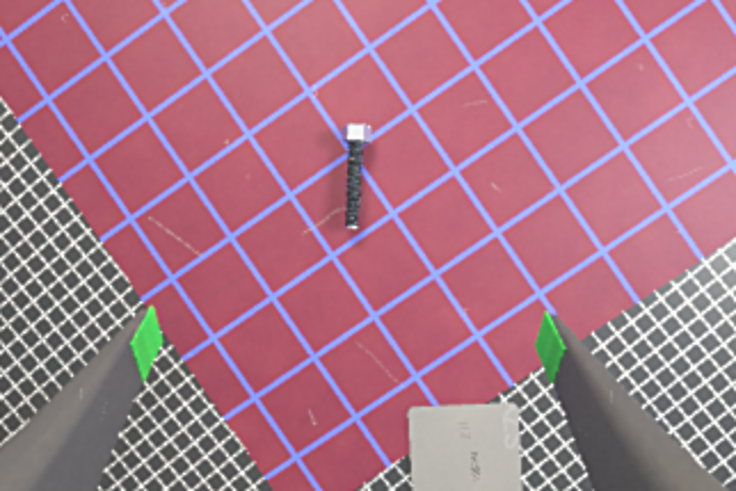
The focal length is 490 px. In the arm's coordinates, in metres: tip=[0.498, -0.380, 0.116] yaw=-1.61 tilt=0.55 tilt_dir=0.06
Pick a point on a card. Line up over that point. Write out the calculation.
Card: pixel (467, 489)
Where the gripper would land: (364, 286)
Offset right in the image ≈ 0.052 m
Offset up in the image ≈ -0.100 m
Image right, in the arm's axes = (cos(yaw), sin(yaw)) = (cos(-1.61), sin(-1.61)) = (-0.039, -0.999)
Image up, in the arm's axes = (-sin(yaw), cos(yaw)) = (0.999, -0.039)
Move = offset right * image right + offset up * image up = 0.052 * (-0.039, -0.999) + (-0.100) * (0.999, -0.039) = (-0.102, -0.048) m
New position = tip + move = (0.498, -0.380) + (-0.102, -0.048) = (0.396, -0.428) m
Distance to move = sqrt((-0.102)^2 + (-0.048)^2) = 0.113 m
Already lined up (within 0.02 m)? 0.113 >= 0.02, so no
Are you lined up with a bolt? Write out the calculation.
Bolt: pixel (355, 167)
Where the gripper would land: (364, 286)
Offset right in the image ≈ -0.005 m
Offset up in the image ≈ 0.058 m
Image right, in the arm's axes = (cos(yaw), sin(yaw)) = (cos(-1.61), sin(-1.61)) = (-0.039, -0.999)
Image up, in the arm's axes = (-sin(yaw), cos(yaw)) = (0.999, -0.039)
Move = offset right * image right + offset up * image up = -0.005 * (-0.039, -0.999) + 0.058 * (0.999, -0.039) = (0.058, 0.003) m
New position = tip + move = (0.498, -0.380) + (0.058, 0.003) = (0.556, -0.377) m
Distance to move = sqrt(0.058^2 + 0.003^2) = 0.058 m
Lined up (within 0.02 m)? 0.058 >= 0.02, so no
